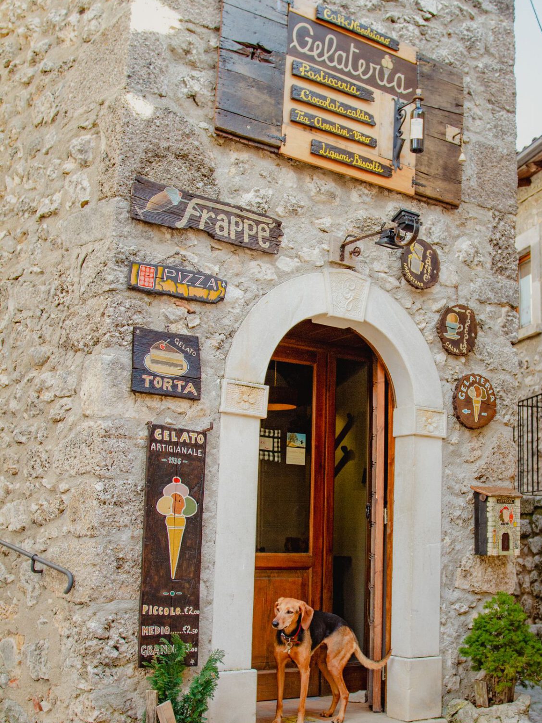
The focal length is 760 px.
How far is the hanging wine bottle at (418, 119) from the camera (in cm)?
430.5
